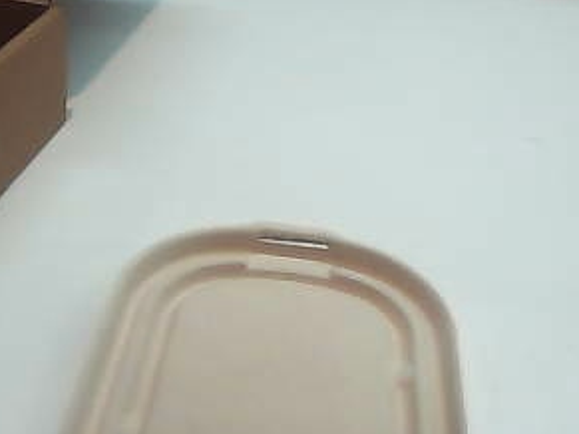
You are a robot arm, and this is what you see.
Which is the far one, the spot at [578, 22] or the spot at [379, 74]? spot at [578, 22]
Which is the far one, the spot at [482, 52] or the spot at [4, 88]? spot at [482, 52]
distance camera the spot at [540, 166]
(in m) 0.448
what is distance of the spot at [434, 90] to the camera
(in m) 0.510
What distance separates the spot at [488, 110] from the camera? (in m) 0.493
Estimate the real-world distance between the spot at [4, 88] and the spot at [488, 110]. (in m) 0.255
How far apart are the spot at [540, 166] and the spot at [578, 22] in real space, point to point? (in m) 0.206
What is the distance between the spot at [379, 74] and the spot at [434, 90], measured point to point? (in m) 0.034
